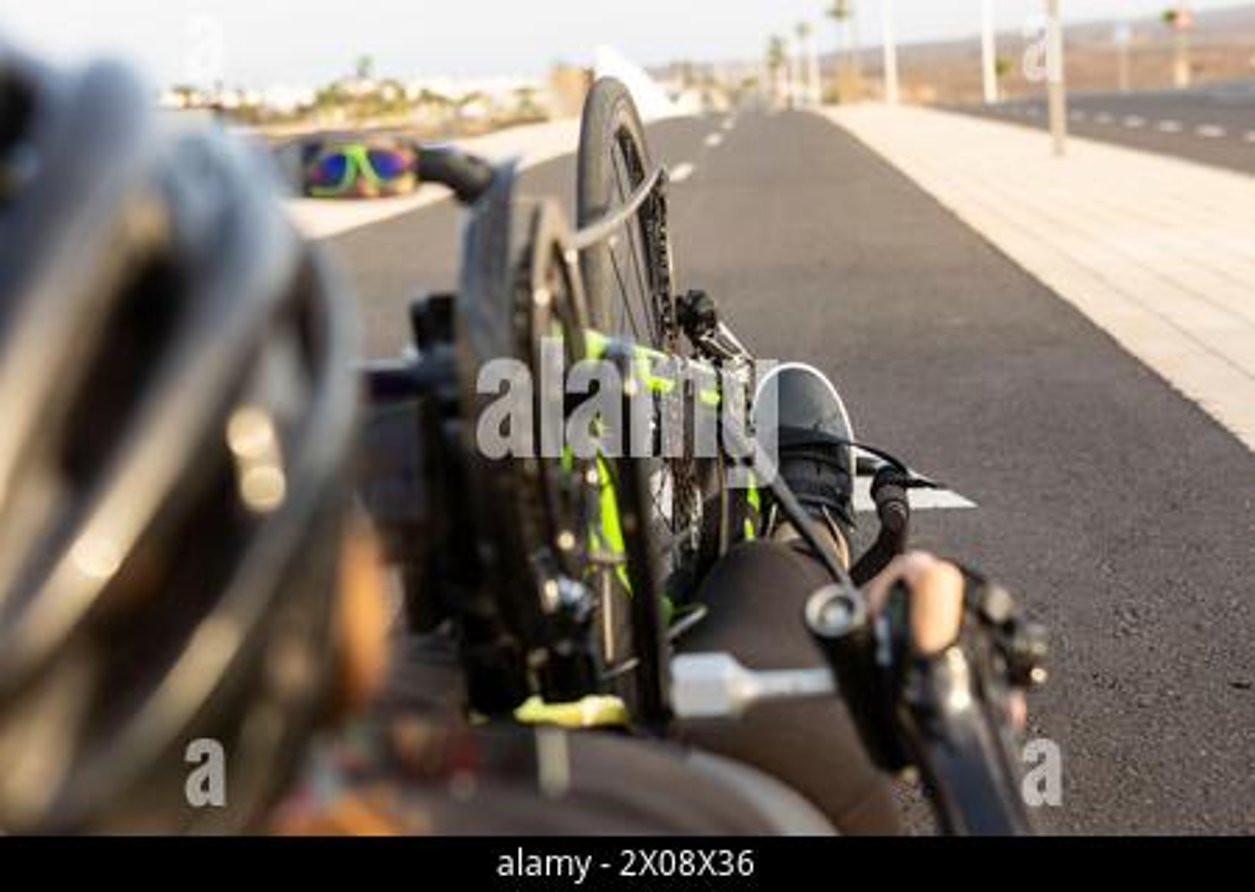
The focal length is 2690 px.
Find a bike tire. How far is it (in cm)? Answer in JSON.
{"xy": [637, 319], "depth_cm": 319.0}
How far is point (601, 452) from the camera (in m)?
2.420
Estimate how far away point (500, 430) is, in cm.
218.3
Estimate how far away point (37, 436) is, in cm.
166.2
